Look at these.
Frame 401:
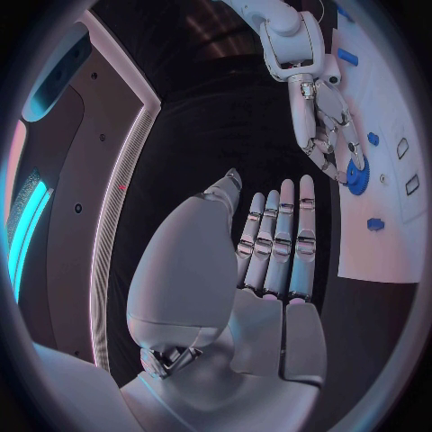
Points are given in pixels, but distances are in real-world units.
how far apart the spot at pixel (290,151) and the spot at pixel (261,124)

271 mm

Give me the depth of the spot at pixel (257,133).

727 mm

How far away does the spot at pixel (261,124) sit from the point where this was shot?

736 mm

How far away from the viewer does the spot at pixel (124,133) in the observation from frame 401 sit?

1130 mm

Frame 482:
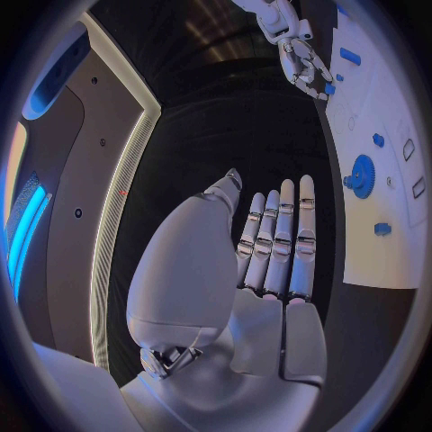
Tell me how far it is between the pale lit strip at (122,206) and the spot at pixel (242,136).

1307 mm

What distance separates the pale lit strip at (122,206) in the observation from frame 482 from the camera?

1100 mm

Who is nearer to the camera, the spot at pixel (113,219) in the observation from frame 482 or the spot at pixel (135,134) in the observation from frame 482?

the spot at pixel (113,219) in the observation from frame 482

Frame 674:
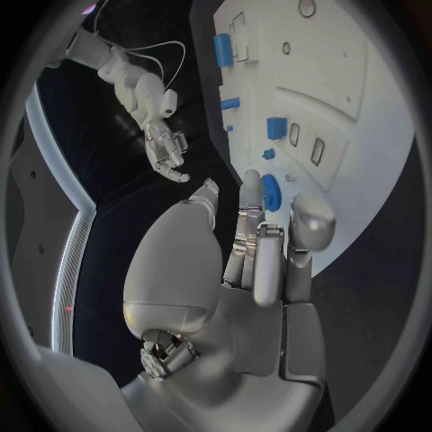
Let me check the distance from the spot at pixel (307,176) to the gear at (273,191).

75 mm

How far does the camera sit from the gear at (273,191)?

203 mm

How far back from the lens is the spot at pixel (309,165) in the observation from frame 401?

567 mm

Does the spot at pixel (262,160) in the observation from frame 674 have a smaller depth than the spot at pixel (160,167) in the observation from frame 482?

yes

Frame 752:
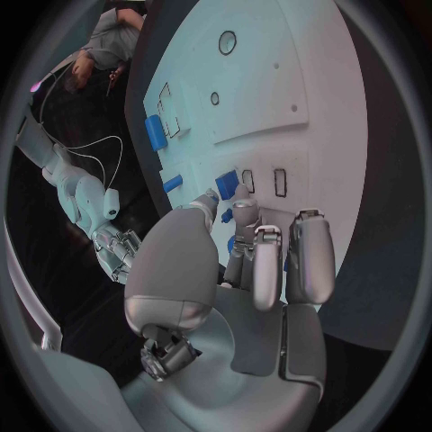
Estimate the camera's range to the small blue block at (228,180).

133 mm

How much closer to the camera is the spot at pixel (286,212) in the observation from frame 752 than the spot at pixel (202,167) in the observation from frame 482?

707 mm

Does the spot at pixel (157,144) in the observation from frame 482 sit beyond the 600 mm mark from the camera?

yes

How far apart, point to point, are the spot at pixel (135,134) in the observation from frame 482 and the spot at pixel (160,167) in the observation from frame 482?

734 mm

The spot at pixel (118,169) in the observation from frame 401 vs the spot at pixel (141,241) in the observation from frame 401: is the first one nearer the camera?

no

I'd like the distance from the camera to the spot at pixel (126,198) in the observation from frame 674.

1082 mm

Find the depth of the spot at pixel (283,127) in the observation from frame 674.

128 mm

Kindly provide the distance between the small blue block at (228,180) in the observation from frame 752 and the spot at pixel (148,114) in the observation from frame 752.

265 mm

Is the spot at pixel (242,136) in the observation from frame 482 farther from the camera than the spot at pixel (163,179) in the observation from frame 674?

no

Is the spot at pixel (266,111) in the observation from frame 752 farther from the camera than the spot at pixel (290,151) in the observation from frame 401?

no

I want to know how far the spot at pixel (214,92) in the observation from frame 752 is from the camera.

110 mm

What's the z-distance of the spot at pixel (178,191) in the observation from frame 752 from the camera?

262 mm

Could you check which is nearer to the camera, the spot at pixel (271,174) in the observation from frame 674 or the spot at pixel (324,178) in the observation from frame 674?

the spot at pixel (324,178) in the observation from frame 674

